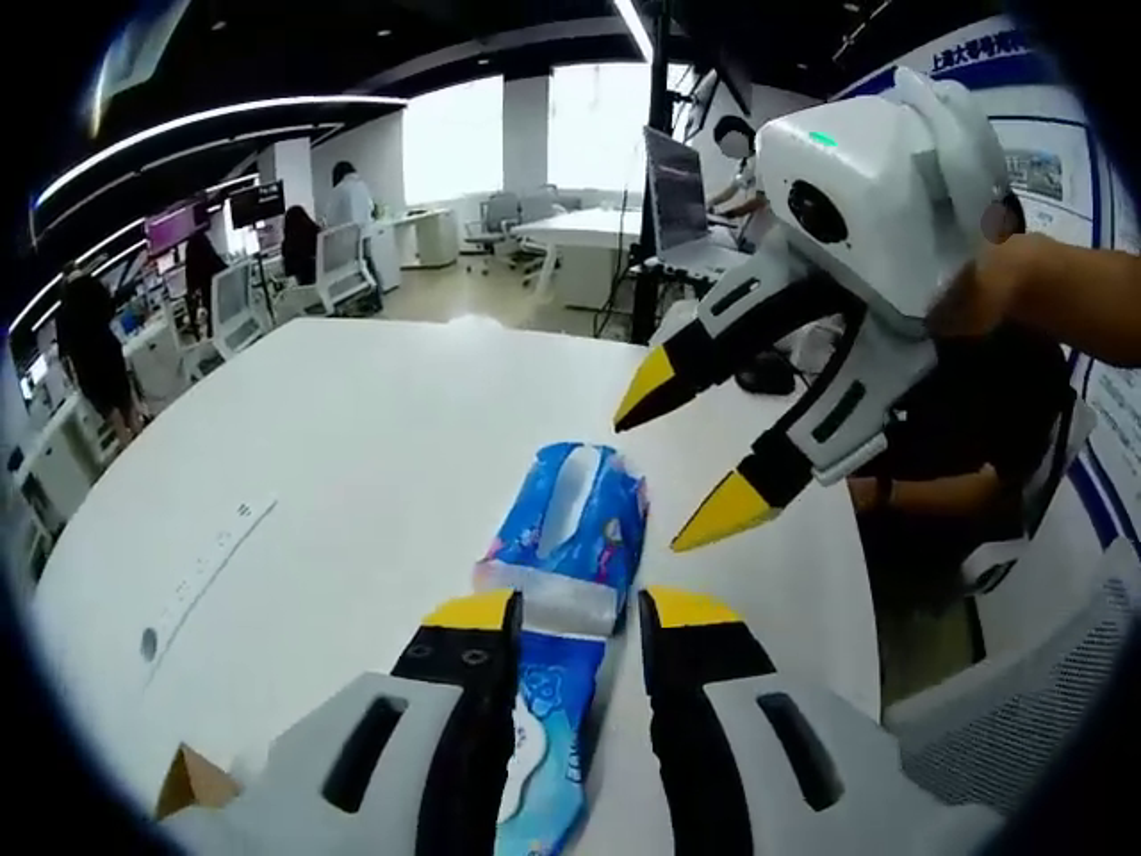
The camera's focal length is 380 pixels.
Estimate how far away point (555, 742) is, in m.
0.142
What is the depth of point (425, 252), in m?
4.115
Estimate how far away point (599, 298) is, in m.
2.669
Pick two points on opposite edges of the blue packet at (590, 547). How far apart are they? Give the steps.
True size ≈ 9.1 cm
Endpoints: (514, 506), (633, 571)
Size in pixels = √((633 − 514)² + (571 − 506)²) = 136 px
